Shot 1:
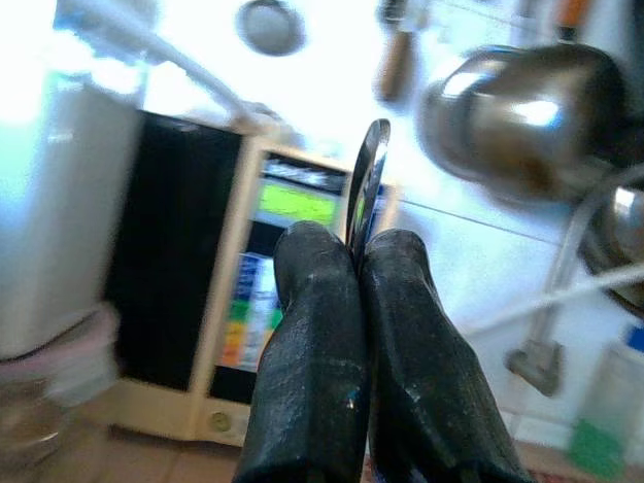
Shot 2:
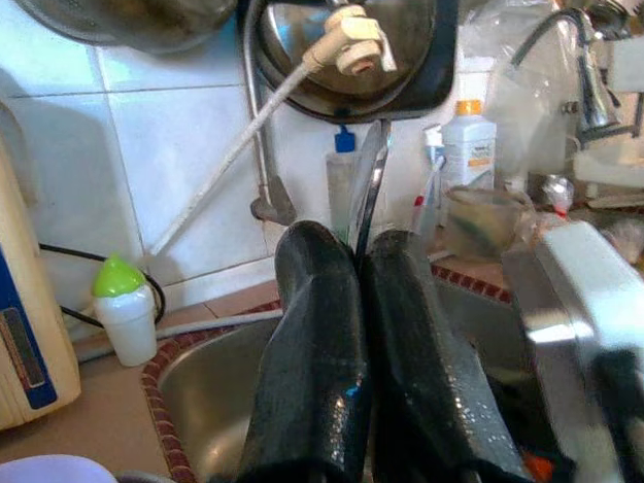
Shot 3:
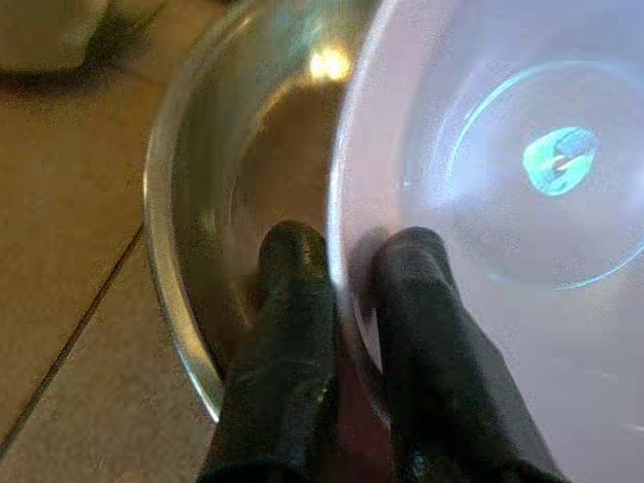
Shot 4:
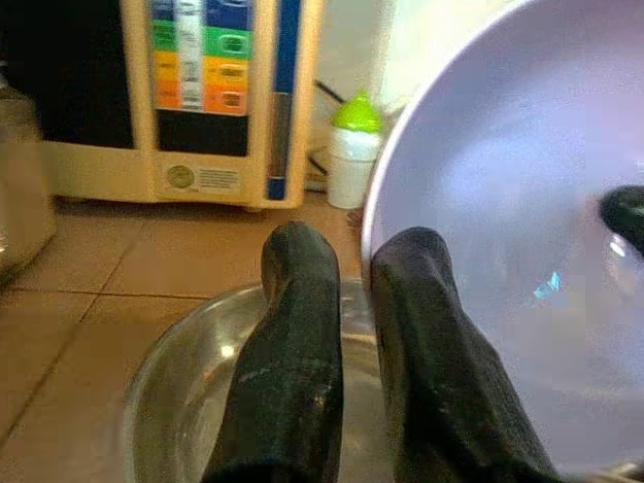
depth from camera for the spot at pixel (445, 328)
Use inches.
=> 2.6 in
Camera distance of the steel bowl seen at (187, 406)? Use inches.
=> 7.3 in
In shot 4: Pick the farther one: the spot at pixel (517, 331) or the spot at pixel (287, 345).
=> the spot at pixel (517, 331)
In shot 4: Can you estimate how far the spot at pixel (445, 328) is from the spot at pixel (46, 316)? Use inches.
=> 9.8 in
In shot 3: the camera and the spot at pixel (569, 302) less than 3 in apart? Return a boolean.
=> false
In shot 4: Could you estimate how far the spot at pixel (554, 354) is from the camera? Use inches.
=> 5.9 in
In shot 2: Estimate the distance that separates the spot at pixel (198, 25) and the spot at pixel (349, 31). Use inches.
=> 6.2 in
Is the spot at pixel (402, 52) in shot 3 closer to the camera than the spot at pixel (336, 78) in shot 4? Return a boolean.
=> true
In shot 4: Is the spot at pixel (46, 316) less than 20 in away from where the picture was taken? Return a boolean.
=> true
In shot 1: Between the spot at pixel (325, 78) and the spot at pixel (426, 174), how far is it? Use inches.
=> 6.5 in
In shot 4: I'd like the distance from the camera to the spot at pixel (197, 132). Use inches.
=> 12.5 in
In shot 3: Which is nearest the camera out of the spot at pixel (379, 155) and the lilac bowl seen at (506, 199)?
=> the spot at pixel (379, 155)
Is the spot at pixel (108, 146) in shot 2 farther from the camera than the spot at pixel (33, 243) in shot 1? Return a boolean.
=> true
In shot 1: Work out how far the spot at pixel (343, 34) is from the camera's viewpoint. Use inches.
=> 18.8 in
